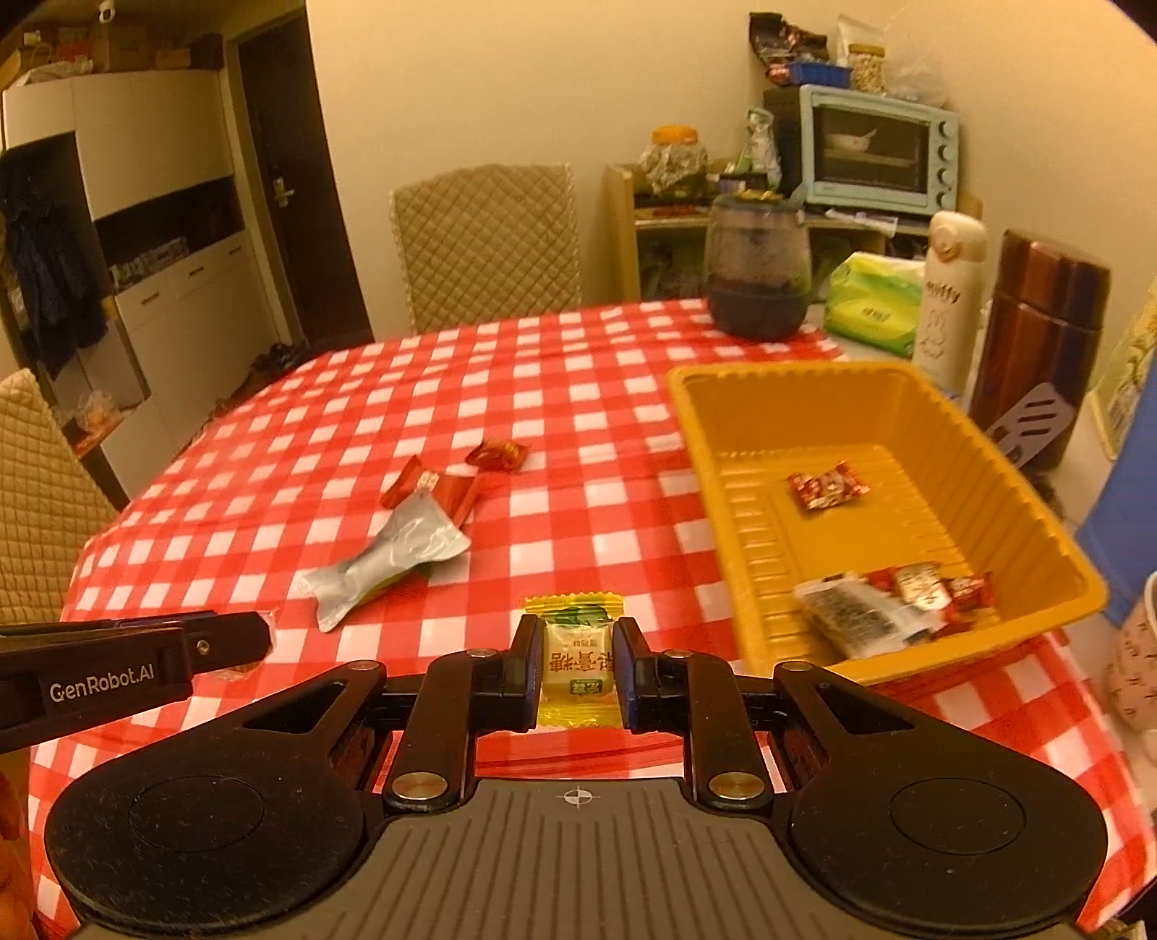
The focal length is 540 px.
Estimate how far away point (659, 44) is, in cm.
101.4
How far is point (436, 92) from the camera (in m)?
1.078
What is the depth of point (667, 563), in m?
0.332
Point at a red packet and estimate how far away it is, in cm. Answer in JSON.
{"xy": [434, 489], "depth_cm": 37.9}
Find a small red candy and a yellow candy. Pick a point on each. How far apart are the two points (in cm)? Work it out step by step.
Small red candy: at (496, 453), depth ≈ 42.2 cm
Yellow candy: at (576, 662), depth ≈ 13.2 cm
Gap across the image ≈ 10.0 cm
Depth gap = 42.2 − 13.2 = 29.0 cm
Distance = √(gap across the image² + depth gap²) = √(10.0² + 29.0²) = 30.7 cm
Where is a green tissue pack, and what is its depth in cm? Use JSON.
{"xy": [871, 304], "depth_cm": 54.1}
